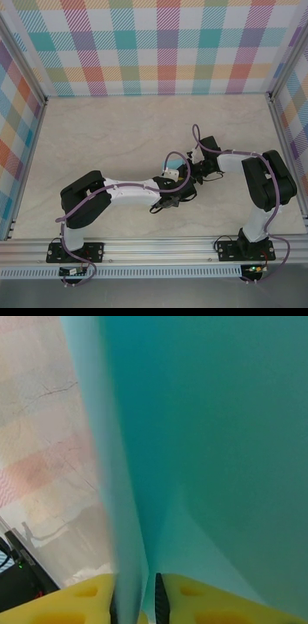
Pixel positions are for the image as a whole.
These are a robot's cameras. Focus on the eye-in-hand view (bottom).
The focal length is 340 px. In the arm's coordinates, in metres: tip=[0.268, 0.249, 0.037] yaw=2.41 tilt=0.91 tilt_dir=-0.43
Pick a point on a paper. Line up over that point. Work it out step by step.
Paper: pixel (251, 408)
Going straight down, the gripper lands at: (209, 535)
Gap right in the picture ≈ 0.005 m
Gap up in the picture ≈ 0.048 m
Picture right, in the arm's axes = (cos(yaw), sin(yaw)) = (cos(2.41), sin(2.41)) = (-0.744, 0.668)
Picture up, in the arm's axes = (-sin(yaw), cos(yaw)) = (-0.668, -0.744)
Move = gap right * picture right + gap up * picture up = 0.005 * (-0.744, 0.668) + 0.048 * (-0.668, -0.744) = (-0.036, -0.032) m
Goal = tip + move = (0.268, 0.249) + (-0.036, -0.032) = (0.232, 0.217) m
Length of the move = sqrt((-0.036)^2 + (-0.032)^2) = 0.048 m
Lined up to begin with (within 0.02 m)? 0.048 >= 0.02, so no
